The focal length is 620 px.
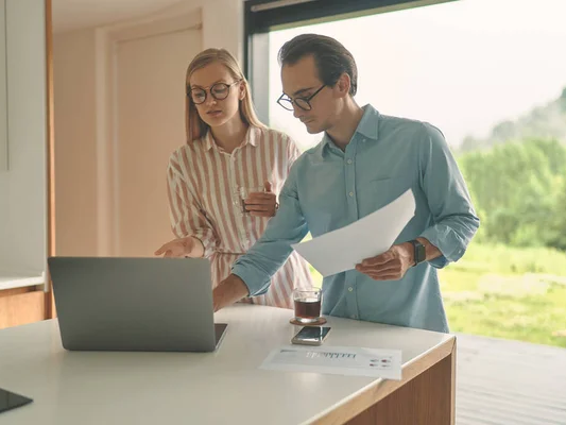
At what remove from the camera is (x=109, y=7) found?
3.75 meters

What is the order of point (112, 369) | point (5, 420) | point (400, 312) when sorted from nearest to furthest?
1. point (5, 420)
2. point (112, 369)
3. point (400, 312)

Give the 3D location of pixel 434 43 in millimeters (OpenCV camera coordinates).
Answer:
(918, -1024, 3722)

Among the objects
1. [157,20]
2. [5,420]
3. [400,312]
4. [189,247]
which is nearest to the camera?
[5,420]

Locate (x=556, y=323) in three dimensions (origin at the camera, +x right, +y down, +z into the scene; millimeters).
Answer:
(1747, 708, 3919)

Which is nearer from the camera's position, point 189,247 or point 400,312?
point 400,312

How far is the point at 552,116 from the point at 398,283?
8.21 feet

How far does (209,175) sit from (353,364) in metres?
1.17

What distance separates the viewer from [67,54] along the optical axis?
4.42 metres

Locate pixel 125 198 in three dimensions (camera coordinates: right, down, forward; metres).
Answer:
(-1.09, -0.10, 4.27)

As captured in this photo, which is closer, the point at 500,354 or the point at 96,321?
the point at 96,321

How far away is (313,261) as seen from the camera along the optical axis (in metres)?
1.45

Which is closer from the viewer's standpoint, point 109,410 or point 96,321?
point 109,410

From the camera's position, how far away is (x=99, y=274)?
4.37ft

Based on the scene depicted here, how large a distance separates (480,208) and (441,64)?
3.11ft

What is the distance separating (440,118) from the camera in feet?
12.6

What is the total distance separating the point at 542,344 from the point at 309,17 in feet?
9.06

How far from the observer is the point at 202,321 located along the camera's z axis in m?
1.35

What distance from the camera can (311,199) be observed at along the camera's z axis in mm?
1829

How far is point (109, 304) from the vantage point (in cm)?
135

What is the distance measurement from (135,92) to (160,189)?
2.23 feet

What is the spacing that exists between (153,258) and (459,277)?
3.25m

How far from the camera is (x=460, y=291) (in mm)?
4184
